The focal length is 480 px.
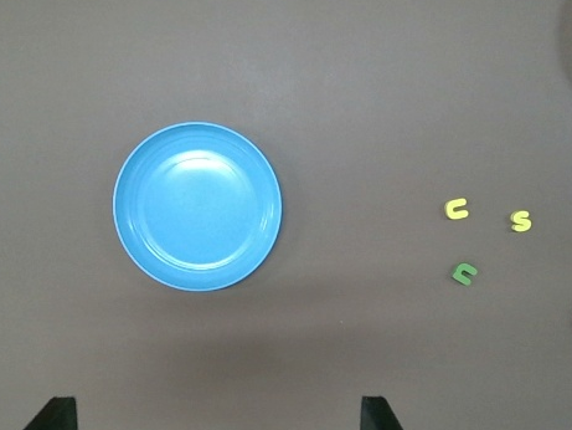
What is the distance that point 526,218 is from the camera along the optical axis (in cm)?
59.2

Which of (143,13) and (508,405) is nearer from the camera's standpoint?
(143,13)

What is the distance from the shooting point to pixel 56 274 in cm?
57.8

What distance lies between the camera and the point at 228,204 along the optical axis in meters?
0.57

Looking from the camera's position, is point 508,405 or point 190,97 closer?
point 190,97

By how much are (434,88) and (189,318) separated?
1.324ft

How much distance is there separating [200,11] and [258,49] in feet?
0.27

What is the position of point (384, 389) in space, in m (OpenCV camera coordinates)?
(0.122, 0.219, 0.607)

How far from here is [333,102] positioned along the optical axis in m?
0.57

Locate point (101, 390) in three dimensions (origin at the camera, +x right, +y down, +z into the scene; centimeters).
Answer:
(-23.7, 22.5, 59.3)

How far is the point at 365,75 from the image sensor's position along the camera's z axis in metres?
0.57

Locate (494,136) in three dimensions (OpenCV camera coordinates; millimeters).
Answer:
(244, -93, 586)

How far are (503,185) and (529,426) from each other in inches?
12.05

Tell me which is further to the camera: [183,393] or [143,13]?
[183,393]

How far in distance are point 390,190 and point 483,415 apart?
308 mm

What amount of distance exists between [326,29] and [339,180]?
176 mm

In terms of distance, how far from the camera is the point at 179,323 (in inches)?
23.21

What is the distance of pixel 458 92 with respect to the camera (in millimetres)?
580

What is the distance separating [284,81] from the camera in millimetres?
570

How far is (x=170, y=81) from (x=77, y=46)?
11.8 cm

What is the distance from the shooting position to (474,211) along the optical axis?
593mm
